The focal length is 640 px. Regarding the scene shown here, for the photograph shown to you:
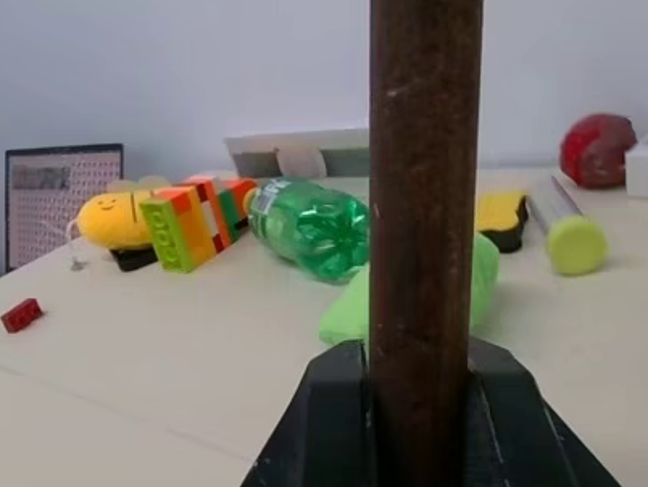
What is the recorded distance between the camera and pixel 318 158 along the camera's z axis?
62.1cm

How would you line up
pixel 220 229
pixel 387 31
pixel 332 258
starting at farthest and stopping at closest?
pixel 220 229 > pixel 332 258 > pixel 387 31

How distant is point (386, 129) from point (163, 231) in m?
0.497

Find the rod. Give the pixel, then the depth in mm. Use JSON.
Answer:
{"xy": [426, 155], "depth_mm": 71}

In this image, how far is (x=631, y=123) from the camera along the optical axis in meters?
0.498

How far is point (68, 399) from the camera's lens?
0.394m

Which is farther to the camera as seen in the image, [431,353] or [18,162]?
[18,162]

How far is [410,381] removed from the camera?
74 millimetres

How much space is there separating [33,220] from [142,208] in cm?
55.6

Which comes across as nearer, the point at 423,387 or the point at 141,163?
the point at 423,387

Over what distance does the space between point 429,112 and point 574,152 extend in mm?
467

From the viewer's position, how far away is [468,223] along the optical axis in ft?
0.242

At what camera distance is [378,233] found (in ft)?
0.246

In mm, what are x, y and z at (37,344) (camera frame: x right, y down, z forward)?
(-223, 79, 491)

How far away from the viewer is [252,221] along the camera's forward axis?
525 mm

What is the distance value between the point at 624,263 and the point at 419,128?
35.8cm

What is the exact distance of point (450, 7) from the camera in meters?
0.069

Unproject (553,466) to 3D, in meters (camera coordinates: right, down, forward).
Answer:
(0.024, 0.023, 0.063)
